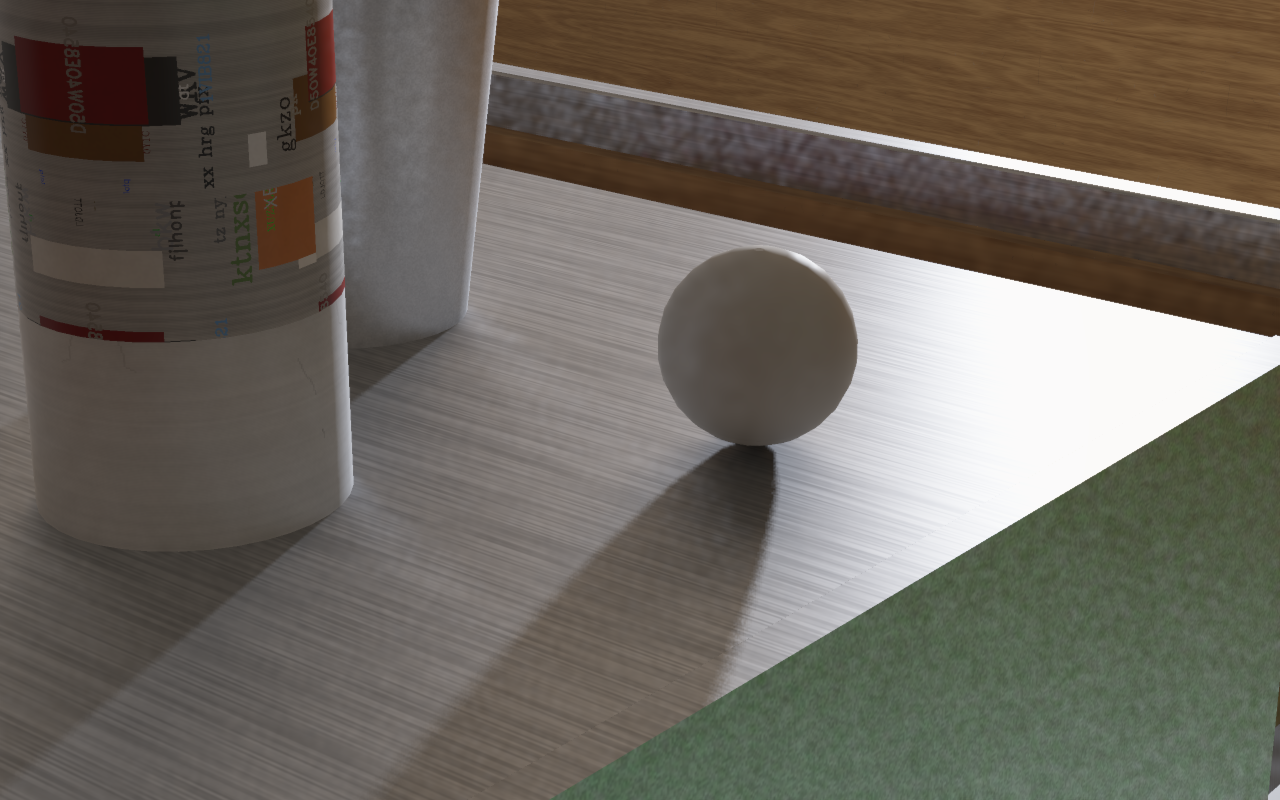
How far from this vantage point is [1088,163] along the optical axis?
3.769 meters

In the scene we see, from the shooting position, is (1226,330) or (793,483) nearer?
(793,483)

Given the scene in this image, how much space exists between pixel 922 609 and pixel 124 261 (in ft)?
0.499

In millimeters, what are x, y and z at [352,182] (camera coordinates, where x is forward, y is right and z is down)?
(528, -62, -47)

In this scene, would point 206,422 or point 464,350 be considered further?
point 464,350

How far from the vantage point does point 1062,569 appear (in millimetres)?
473

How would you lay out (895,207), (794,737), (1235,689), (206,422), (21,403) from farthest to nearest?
(895,207) → (1235,689) → (21,403) → (206,422) → (794,737)

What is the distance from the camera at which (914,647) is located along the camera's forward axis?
0.434 m

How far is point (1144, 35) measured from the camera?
3645 mm

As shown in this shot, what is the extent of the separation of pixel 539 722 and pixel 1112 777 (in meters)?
0.178

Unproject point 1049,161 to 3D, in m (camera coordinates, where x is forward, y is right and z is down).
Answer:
(3.816, 0.638, -0.372)

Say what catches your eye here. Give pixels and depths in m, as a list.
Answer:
- ball (757,345): 0.467 m

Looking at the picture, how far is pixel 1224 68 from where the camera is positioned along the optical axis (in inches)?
140.56

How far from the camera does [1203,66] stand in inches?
141.43

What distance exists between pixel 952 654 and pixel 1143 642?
81 millimetres

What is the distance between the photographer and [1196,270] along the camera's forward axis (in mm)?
701

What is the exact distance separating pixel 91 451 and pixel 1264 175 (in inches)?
130.31

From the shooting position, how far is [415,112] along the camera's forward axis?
0.526 meters
